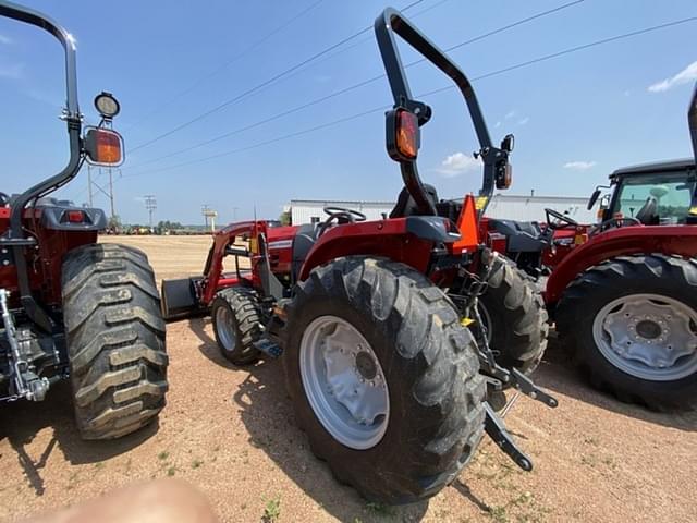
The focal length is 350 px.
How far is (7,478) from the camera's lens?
1887mm

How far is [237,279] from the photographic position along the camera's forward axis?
14.9 ft

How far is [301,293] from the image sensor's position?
80.1 inches

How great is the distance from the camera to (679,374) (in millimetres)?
2797

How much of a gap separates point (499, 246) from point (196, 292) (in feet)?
14.0

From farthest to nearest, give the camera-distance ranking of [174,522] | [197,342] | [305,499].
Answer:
[197,342] → [305,499] → [174,522]

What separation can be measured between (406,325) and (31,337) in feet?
7.28

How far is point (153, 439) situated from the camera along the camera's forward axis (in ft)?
7.34

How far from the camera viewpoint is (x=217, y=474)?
198cm

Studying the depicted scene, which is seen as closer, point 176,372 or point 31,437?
point 31,437

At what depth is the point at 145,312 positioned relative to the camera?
2.09m

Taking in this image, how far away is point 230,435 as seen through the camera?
2.33 meters

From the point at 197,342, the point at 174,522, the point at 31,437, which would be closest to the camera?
the point at 174,522

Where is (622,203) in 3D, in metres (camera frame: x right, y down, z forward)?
(4.25, -0.90, 5.36)

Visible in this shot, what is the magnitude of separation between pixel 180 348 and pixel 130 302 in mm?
2050

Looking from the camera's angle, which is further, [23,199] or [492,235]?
[492,235]

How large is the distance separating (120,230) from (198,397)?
5123 centimetres

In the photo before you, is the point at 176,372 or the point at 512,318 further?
the point at 176,372

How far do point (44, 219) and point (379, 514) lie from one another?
256 centimetres

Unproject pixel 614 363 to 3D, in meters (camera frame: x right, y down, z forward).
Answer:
(2.32, 0.89, 3.00)

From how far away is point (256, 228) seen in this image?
3768 millimetres

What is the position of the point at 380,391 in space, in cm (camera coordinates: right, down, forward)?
(19, 76, 201)

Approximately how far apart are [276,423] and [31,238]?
207cm
